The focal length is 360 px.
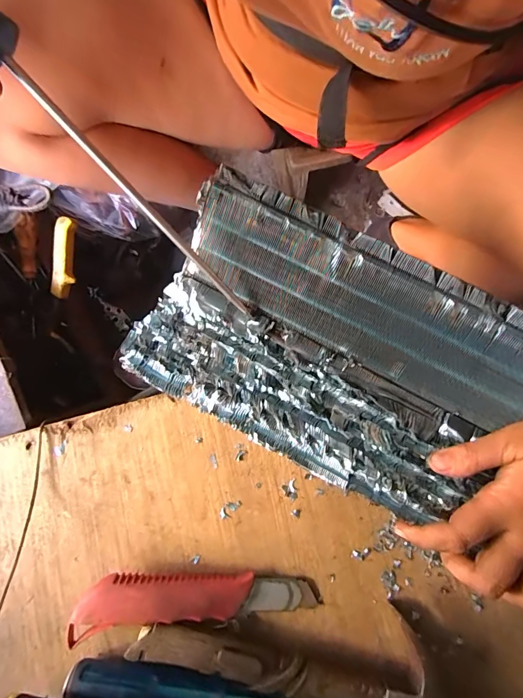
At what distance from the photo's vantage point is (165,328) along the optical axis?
271 mm

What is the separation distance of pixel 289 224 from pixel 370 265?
2.43 inches

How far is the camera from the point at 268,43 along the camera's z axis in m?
0.304

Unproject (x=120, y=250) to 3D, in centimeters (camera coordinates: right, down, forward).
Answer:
(-22.8, -15.8, 58.1)

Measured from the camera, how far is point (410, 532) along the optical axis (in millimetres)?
243

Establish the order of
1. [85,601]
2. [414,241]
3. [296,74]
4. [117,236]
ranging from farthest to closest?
[117,236], [414,241], [296,74], [85,601]

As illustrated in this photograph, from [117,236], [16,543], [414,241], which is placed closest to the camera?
[16,543]

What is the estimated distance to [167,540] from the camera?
26.1cm

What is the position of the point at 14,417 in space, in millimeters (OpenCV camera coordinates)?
(-260, 72, 380)

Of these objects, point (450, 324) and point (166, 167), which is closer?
point (450, 324)

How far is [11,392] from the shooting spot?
38.5cm

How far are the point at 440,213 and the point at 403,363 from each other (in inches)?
8.75

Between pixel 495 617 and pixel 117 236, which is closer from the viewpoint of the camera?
pixel 495 617

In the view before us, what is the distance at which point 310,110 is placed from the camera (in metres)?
0.332

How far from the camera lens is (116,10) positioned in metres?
0.312

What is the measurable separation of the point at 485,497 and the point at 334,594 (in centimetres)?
12.3

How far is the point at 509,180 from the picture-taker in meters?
0.320

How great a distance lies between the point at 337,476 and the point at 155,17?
431mm

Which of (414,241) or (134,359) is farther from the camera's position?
(414,241)

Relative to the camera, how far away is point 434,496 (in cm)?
25.3

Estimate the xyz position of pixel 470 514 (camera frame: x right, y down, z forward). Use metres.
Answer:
(0.132, 0.104, 0.227)

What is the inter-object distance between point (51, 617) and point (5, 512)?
0.080 meters

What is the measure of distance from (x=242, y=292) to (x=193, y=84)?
25.4cm
